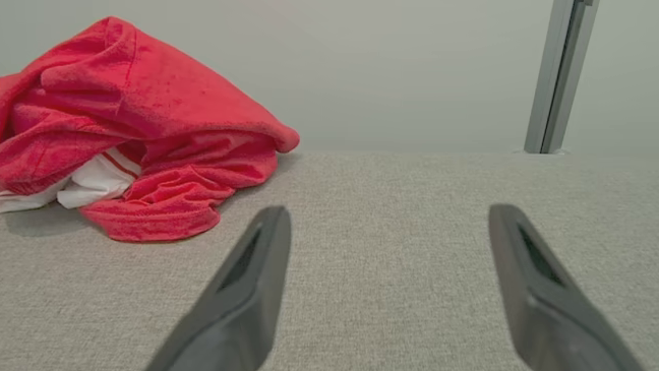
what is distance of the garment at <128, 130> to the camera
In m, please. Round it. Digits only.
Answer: 0.34
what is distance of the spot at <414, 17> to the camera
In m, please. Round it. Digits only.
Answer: 0.70
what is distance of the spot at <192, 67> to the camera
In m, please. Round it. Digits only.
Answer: 0.37
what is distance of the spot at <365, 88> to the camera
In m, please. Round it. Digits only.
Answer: 0.75
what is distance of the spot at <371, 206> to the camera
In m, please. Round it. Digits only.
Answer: 0.38
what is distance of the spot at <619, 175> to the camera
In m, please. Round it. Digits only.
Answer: 0.42
